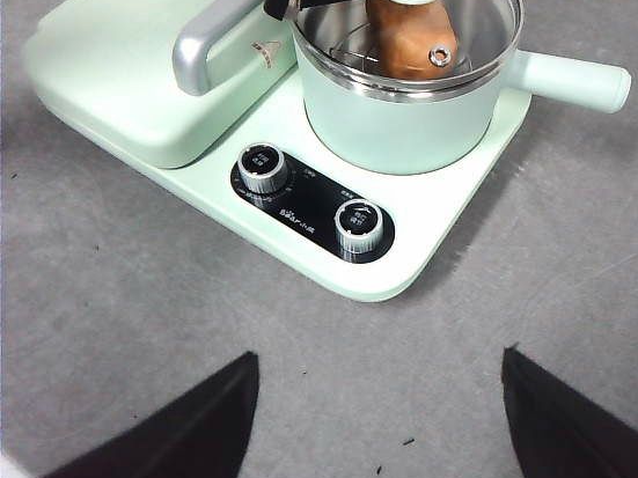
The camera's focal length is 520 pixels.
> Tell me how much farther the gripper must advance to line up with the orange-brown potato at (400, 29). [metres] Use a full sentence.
Along where the gripper points, the separation between its tips and the orange-brown potato at (400, 29) is 0.273m.
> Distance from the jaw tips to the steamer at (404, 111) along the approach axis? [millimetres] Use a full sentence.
In the gripper's forward direction, the gap from the tips to the steamer at (404, 111) measures 237mm.
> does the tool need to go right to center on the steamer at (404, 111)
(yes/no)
Yes
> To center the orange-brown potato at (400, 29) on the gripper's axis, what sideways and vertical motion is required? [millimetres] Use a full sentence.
To line the gripper up with the orange-brown potato at (400, 29) in its own frame, it should move 13mm to the right and 78mm up.
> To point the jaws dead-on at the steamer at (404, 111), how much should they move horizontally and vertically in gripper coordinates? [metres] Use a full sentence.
In the gripper's own frame, pointing the fingers straight at the steamer at (404, 111) calls for a shift of 0.015m to the right and 0.030m up.
